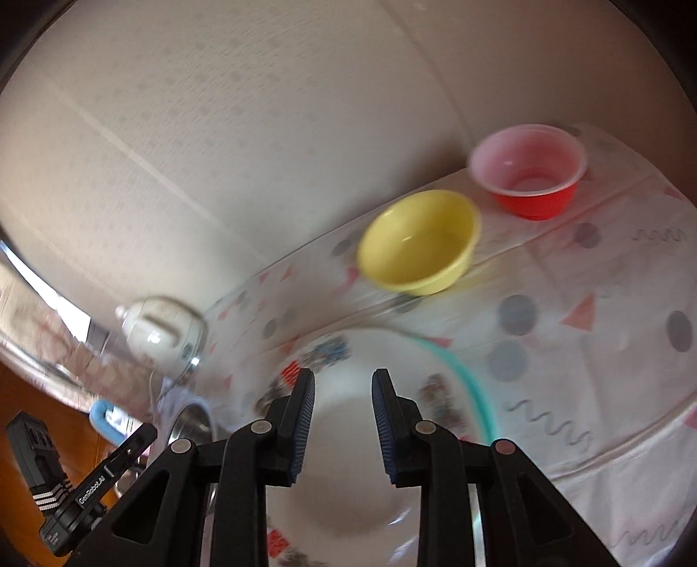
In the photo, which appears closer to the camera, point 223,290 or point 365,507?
point 365,507

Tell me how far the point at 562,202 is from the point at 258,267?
462 mm

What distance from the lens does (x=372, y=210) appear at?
14.23 inches

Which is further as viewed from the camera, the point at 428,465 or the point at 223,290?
the point at 223,290

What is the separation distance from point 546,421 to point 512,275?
0.11 metres

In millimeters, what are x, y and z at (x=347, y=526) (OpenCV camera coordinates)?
(3, 157, 141)

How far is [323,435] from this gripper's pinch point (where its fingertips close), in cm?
9.7

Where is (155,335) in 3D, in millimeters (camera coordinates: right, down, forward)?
(-347, 57, 404)

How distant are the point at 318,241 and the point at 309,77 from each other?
9.51 inches

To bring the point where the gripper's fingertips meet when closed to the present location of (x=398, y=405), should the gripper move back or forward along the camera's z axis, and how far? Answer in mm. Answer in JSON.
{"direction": "back", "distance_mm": 41}

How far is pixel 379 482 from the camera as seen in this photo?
6.00 inches

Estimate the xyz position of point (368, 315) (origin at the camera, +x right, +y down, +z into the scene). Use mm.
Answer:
(24, 11, 258)

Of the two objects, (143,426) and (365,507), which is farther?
(143,426)

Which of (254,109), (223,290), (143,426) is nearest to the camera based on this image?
(143,426)

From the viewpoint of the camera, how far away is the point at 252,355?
0.35 meters

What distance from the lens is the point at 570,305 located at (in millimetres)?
138

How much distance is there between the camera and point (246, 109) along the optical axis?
0.26 m

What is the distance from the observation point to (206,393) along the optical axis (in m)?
0.38

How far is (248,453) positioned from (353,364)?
132 millimetres

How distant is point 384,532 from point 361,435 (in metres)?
0.08

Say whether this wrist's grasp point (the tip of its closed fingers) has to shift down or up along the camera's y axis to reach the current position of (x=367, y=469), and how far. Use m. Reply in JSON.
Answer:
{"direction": "down", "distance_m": 0.079}

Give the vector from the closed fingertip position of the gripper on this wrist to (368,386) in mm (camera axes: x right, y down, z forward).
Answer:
(17, 22, 56)

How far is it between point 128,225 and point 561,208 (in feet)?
2.03

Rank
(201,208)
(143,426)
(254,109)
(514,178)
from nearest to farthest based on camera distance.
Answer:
(143,426)
(514,178)
(254,109)
(201,208)

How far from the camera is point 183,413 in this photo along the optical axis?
0.970 feet

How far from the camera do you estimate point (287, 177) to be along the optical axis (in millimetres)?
342

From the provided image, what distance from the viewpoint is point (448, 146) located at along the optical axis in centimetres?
30.3
